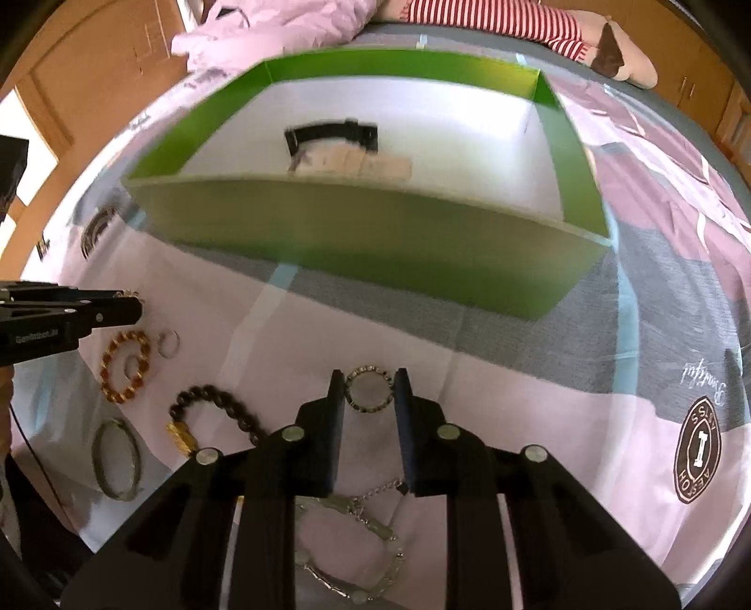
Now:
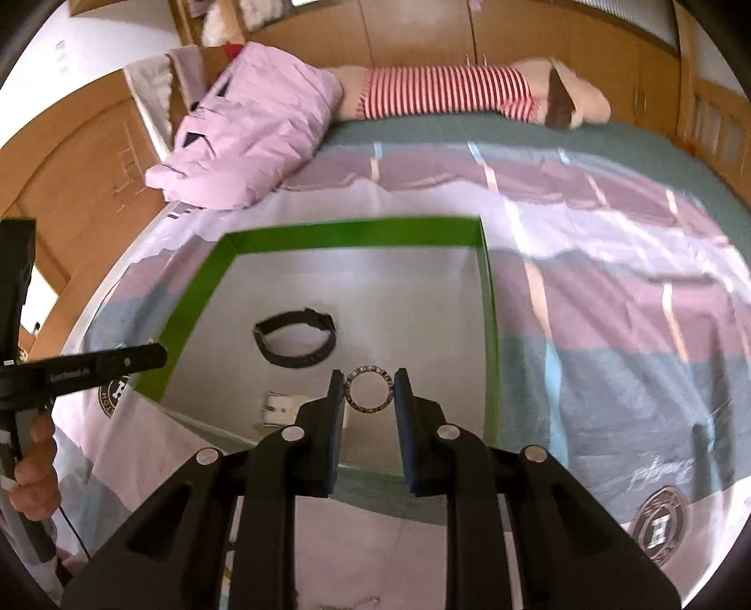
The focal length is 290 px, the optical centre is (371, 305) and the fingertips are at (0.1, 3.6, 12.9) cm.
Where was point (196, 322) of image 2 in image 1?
[216, 130]
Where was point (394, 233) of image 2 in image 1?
[454, 68]
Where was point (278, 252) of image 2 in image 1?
[319, 79]
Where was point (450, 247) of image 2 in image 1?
[509, 94]
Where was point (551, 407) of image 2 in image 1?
[616, 256]
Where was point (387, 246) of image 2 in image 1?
[444, 80]
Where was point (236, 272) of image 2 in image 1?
[269, 96]
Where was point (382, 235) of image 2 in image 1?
[441, 68]
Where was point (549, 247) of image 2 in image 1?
[597, 136]
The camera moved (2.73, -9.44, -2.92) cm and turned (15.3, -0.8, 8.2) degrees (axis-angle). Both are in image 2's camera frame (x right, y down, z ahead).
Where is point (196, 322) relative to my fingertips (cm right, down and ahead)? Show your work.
Match in image 1: (216, 130)
Lens distortion: too large to triangulate
Depth by eye ~ 26.0 cm
Right of the camera ~ -18.0 cm
Down from the camera ~ 1.7 cm
Offset = (right, down, depth) - fingertips = (-18.0, 1.7, 26.0) - (0.1, 3.6, 12.9) = (-18.1, -1.9, 13.1) cm
Is that point where the fingertips would close? no
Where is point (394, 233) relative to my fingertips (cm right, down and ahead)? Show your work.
Match in image 1: (454, 68)
Lens distortion: too large to triangulate
Depth by eye ~ 25.8 cm
Right of the camera = (x - centre x) * depth / focal length = (394 - 371) * 25.8 / 290 = 2.0 cm
Down from the camera = (y - centre y) * depth / focal length = (233 - 305) * 25.8 / 290 = -6.4 cm
Offset = (right, down, depth) - fingertips = (2.0, -6.4, 25.8) - (0.1, 3.6, 12.9) = (1.9, -10.0, 12.9) cm
Is that point where the fingertips would close? no
